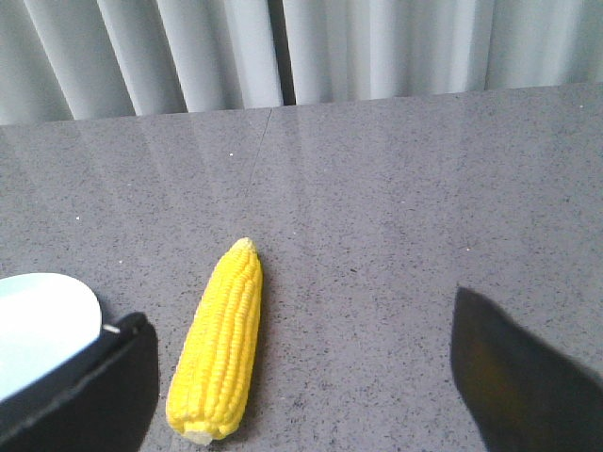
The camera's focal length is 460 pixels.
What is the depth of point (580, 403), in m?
0.071
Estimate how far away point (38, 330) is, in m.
0.401
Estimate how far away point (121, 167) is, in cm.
61.9
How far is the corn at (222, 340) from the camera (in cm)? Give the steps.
Real span ≈ 5.0 cm
Opposite edges: (189, 330), (256, 351)
Span in the image = √((256 - 189)² + (351 - 330)²) = 70 px
Depth = focal length · real span / span in the image = 460 · 5.0 / 70 = 32.9 cm
